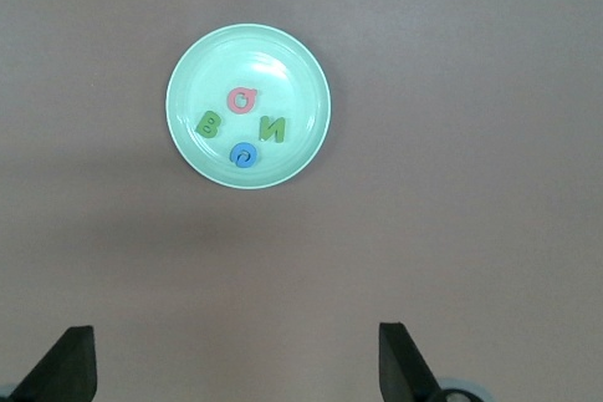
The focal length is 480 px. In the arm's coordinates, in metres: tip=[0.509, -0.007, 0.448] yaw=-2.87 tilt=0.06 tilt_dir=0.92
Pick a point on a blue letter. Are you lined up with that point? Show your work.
Blue letter: at (245, 156)
Going straight down, the gripper lands at: (272, 152)
Gap right in the picture ≈ -0.033 m
Gap up in the picture ≈ -0.004 m
Picture right, in the arm's axes = (cos(yaw), sin(yaw)) = (cos(-2.87), sin(-2.87)) = (-0.963, -0.268)
Picture up, in the arm's axes = (-sin(yaw), cos(yaw)) = (0.268, -0.963)
Move = gap right × picture right + gap up × picture up = -0.033 × (-0.963, -0.268) + (-0.004) × (0.268, -0.963) = (0.031, 0.013) m
New position = tip + move = (0.509, -0.007) + (0.031, 0.013) = (0.540, 0.006) m
Length of the move = √(0.031² + 0.013²) = 0.034 m
Lined up (within 0.02 m)? 0.034 ≥ 0.02, so no
